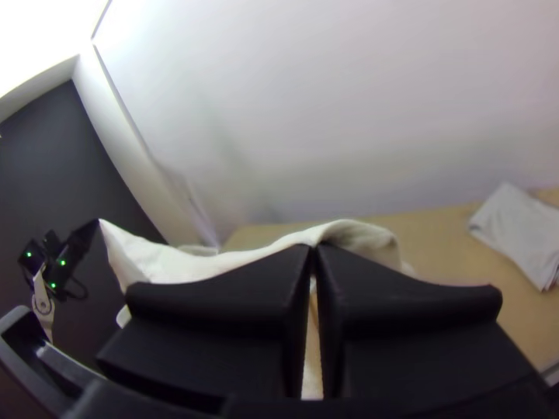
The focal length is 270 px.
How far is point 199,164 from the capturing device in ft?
3.76

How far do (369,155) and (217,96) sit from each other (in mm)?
554

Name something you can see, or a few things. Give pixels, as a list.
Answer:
- shirt [199, 262]

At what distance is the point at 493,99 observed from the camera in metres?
0.45

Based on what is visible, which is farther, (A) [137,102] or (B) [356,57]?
(A) [137,102]

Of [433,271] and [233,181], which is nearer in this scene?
[433,271]

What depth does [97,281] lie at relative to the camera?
4.292 feet

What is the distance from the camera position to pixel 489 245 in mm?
447

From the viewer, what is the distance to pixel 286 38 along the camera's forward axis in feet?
2.00

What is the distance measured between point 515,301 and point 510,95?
47.6 centimetres

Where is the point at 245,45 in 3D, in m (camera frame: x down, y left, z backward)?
(-0.476, 0.114, -0.675)

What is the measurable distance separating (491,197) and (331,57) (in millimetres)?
541

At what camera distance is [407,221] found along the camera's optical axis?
2.207ft

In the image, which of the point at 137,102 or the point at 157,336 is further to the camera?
the point at 137,102

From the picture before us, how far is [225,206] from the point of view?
125.9 cm

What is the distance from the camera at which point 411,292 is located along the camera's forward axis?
45 millimetres

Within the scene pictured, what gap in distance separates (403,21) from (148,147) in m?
1.28

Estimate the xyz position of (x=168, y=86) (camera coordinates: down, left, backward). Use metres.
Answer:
(-0.474, 0.465, -0.926)
